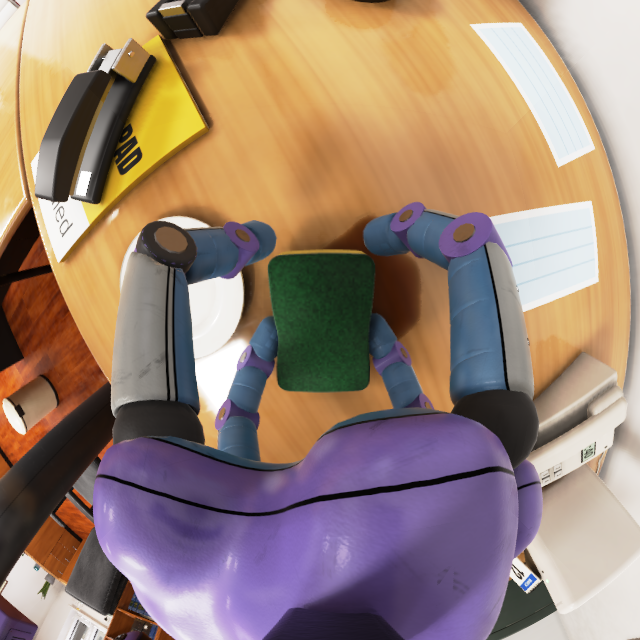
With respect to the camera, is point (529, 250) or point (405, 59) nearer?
point (405, 59)

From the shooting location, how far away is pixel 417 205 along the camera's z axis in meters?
0.114

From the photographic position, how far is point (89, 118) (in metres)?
0.117

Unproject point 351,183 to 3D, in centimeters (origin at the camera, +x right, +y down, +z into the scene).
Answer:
(2.4, -10.3, 19.0)

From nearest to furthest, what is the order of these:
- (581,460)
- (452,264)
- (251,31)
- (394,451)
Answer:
(394,451) < (452,264) < (251,31) < (581,460)

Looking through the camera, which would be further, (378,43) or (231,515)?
(378,43)

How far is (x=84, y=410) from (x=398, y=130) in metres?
0.939

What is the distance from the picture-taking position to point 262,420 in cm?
25.0

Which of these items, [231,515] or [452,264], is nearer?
[231,515]

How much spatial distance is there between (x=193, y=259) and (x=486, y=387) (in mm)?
93

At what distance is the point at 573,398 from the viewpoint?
0.202 metres

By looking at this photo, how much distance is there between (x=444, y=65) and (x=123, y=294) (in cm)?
28.9

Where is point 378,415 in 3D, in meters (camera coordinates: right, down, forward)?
(0.009, 0.014, 0.038)

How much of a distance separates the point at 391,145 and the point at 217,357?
0.229 metres

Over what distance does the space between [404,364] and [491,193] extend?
16.6 cm

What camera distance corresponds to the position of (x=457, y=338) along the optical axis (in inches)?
2.58

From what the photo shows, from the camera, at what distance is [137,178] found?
0.176 metres

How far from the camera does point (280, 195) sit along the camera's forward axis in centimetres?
19.3

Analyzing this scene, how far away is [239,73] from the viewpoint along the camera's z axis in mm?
159

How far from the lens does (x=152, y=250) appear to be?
72 millimetres

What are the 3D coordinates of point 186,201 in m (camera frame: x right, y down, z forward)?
(-0.108, -0.096, 0.192)

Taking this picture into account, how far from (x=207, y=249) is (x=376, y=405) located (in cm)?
20.6

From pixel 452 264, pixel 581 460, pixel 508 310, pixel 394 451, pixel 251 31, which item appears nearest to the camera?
pixel 394 451
